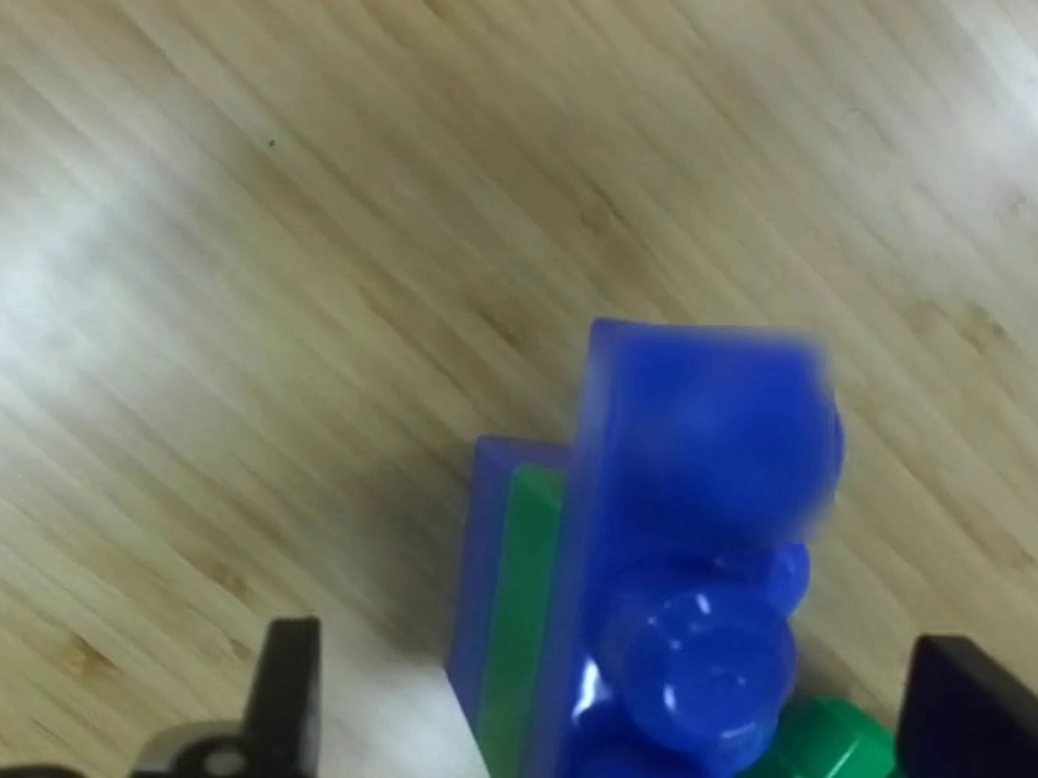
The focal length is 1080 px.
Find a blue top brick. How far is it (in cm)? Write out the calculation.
Position in the image: (709, 428)
Opposite edges: (552, 599), (790, 636)
Size in the image = sqrt((790 - 552)**2 + (636 - 599)**2) = 241 px
Real size ~ 3.5 cm
Depth = focal length * real size / size in the image = 1080 * 3.5 / 241 = 15.7 cm
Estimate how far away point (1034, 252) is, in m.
0.26
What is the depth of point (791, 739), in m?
0.26
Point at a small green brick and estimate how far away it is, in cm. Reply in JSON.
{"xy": [532, 509], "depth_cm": 19.8}
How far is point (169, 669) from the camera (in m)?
0.26
